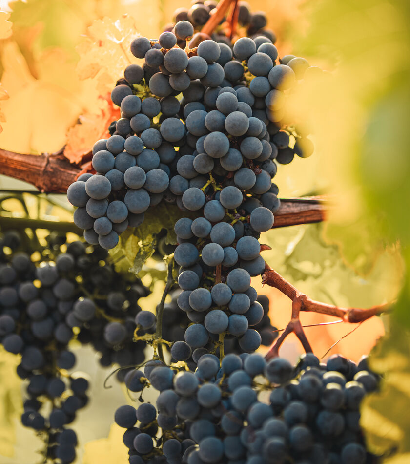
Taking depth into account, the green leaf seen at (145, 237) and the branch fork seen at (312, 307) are 4.6 in apart.
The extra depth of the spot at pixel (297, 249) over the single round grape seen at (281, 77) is 5.7 in.
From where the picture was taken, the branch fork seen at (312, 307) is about 14.2 in away.
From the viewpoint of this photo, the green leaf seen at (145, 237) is 16.3 in away.
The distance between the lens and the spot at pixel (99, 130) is 17.6 in.
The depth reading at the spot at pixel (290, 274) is 20.6 in.
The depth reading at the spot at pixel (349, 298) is 20.8 in.
